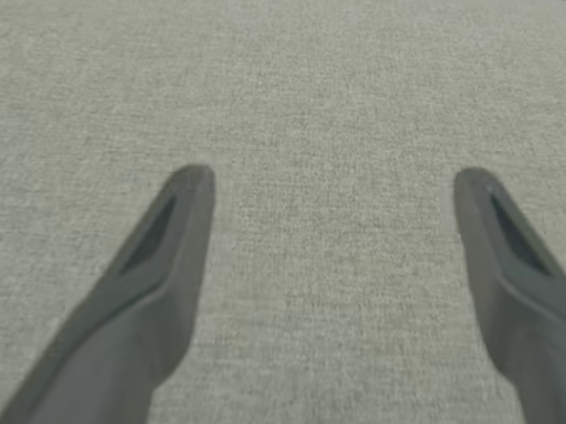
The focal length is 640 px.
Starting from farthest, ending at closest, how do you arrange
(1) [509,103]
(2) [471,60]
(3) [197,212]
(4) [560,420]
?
(2) [471,60] > (1) [509,103] > (3) [197,212] > (4) [560,420]

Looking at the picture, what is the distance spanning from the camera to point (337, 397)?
0.525 feet

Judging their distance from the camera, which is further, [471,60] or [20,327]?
[471,60]

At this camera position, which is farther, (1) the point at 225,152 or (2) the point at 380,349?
(1) the point at 225,152

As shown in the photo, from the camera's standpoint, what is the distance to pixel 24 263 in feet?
0.62

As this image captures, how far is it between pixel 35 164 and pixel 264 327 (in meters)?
0.10

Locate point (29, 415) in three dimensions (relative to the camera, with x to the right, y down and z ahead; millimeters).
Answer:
(-25, 20, 69)

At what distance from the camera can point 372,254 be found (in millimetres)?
192

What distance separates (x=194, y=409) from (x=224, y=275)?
4.0 centimetres

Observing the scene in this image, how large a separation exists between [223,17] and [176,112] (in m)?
0.09

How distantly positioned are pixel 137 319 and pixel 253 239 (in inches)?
4.59

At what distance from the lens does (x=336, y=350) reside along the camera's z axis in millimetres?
169

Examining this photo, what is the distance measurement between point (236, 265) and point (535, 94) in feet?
0.51

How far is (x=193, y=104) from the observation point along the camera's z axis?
24.6cm

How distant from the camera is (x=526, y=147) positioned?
0.23m

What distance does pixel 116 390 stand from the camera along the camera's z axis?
0.07 metres

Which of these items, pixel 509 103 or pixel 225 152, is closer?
pixel 225 152

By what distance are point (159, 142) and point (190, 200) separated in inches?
5.46

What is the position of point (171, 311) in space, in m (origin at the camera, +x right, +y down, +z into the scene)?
(-0.014, 0.012, 0.084)

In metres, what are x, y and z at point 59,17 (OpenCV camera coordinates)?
(-0.105, -0.092, 0.302)

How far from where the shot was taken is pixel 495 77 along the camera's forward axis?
27.0cm

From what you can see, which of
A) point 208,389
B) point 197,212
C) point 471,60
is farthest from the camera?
point 471,60

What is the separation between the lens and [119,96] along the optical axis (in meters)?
0.25
